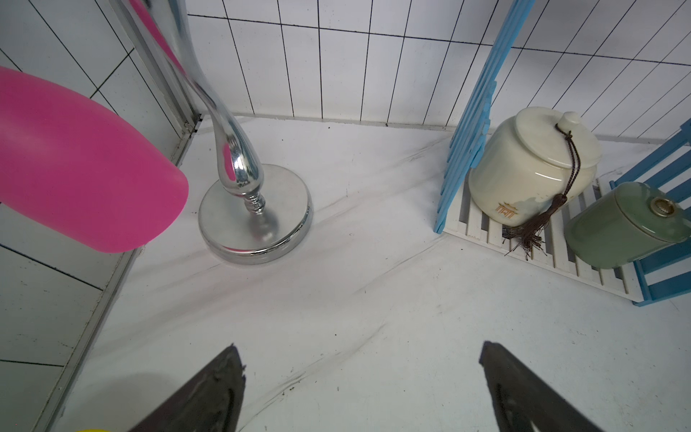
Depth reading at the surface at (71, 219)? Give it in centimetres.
~14.8 cm

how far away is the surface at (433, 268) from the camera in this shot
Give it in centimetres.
~32.7 cm

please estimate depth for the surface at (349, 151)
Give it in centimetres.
~42.3 cm

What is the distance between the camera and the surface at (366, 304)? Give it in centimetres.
~29.5 cm

